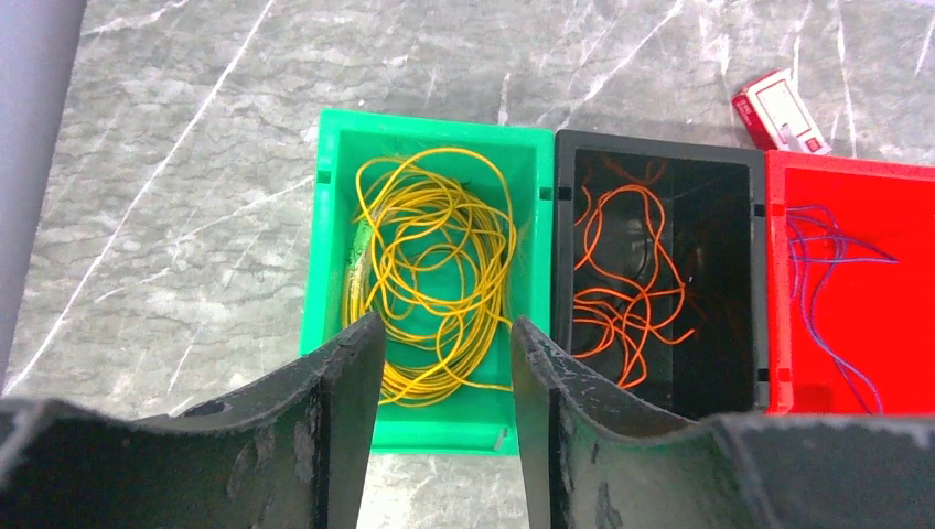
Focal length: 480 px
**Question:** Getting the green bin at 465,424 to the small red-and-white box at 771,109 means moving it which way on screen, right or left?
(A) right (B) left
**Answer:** A

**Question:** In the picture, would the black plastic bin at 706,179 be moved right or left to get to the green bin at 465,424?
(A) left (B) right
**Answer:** A

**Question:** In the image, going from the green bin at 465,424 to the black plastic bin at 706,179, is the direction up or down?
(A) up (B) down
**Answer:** A

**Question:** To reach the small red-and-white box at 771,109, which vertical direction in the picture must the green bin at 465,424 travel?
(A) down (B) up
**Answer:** B

